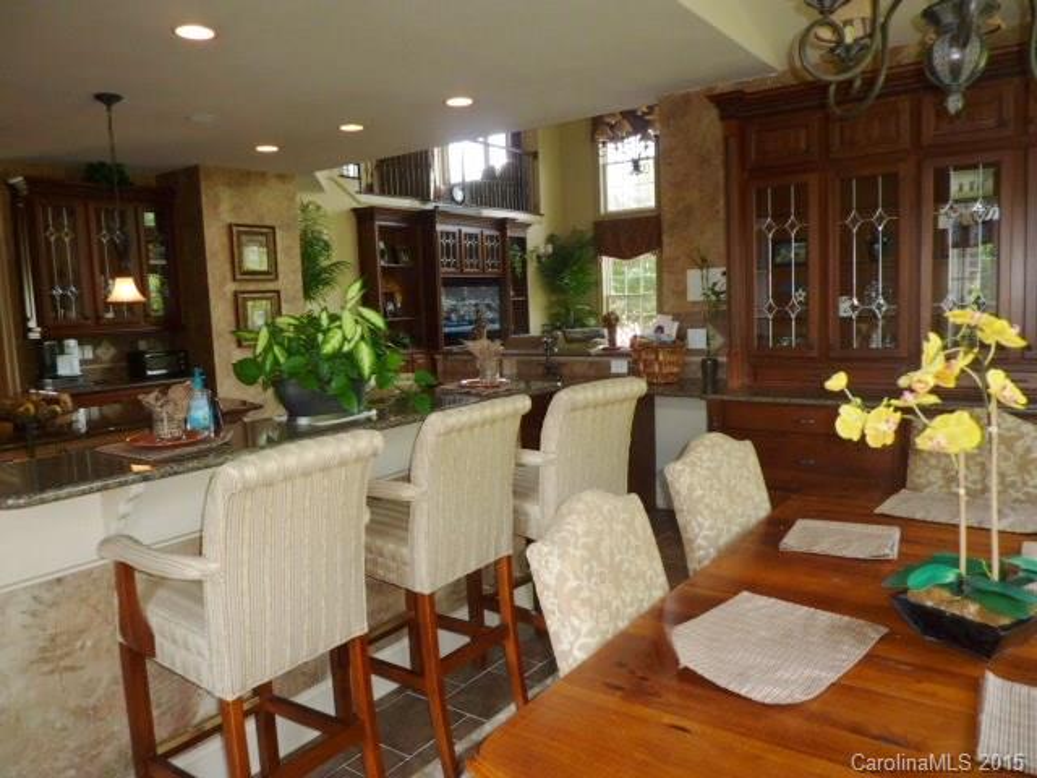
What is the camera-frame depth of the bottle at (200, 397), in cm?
252.1
